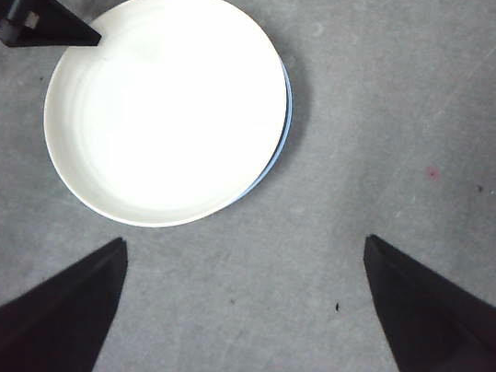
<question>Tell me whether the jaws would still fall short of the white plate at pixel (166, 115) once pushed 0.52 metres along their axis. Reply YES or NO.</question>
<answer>NO</answer>
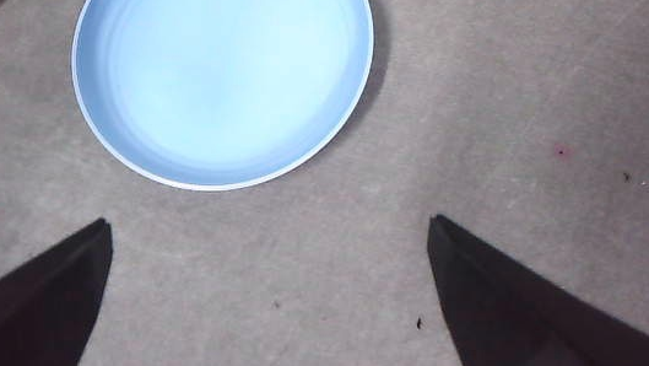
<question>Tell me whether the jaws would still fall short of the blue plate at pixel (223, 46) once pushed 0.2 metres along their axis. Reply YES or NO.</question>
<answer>YES</answer>
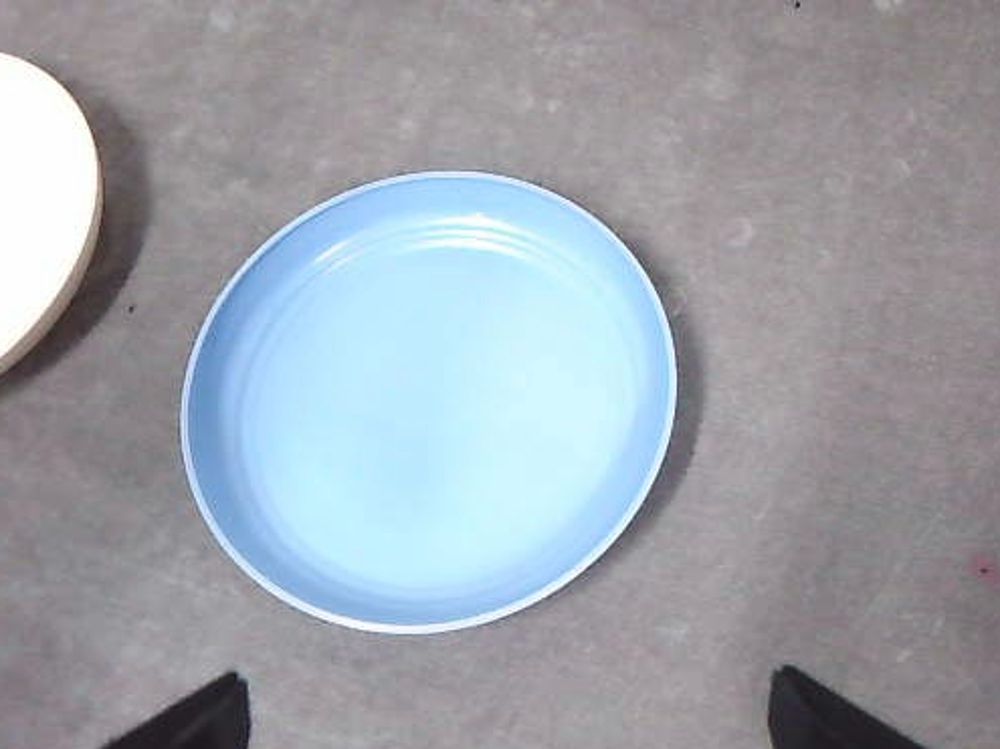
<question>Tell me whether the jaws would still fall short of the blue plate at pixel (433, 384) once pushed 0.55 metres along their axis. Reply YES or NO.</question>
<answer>NO</answer>
